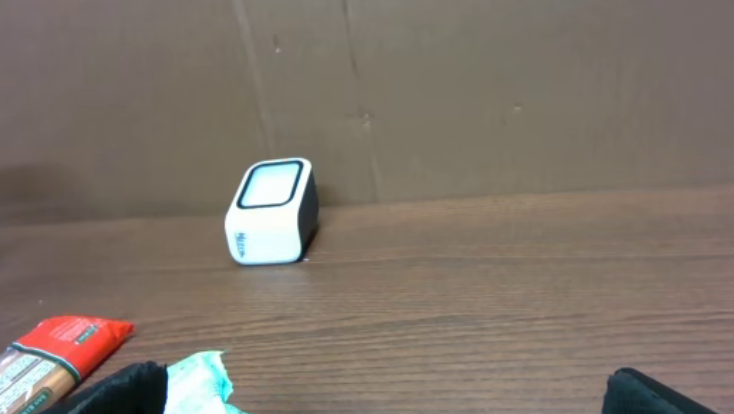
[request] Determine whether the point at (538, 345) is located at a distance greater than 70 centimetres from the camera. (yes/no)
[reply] No.
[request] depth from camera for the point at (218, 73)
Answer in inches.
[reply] 25.1 inches.
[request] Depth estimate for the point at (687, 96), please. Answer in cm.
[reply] 50.5 centimetres.
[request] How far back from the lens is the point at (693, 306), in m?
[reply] 0.354 metres.
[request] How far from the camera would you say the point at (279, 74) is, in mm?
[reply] 616 millimetres.
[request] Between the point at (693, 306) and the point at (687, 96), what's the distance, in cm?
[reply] 27.4 centimetres.
